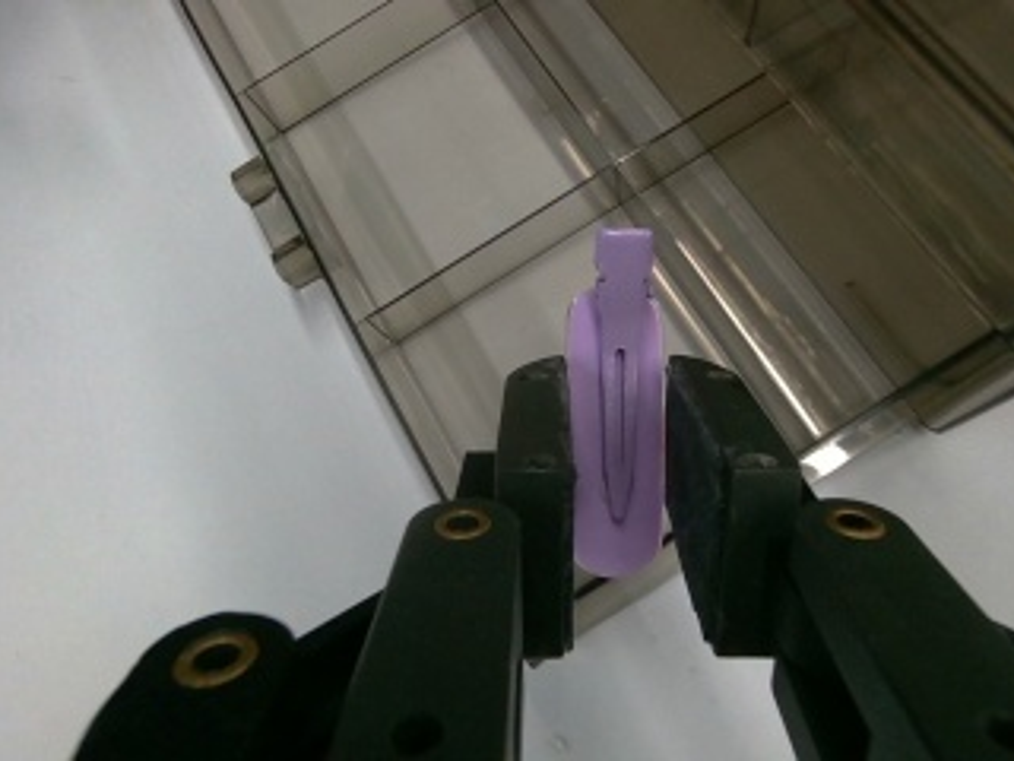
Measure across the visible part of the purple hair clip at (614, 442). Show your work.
Real span ≈ 4.8 cm
Edges: (614, 229), (614, 575)
Span in pixels = 575 - 229 = 346 px
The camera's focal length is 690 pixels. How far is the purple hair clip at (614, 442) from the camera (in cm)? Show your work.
Distance = focal length · real span / span in pixels = 690 · 4.8 / 346 = 9.6 cm
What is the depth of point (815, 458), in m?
0.146
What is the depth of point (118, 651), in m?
0.155
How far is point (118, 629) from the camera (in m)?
0.156
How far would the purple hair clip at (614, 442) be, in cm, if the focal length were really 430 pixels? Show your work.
Distance = focal length · real span / span in pixels = 430 · 4.8 / 346 = 6.0 cm
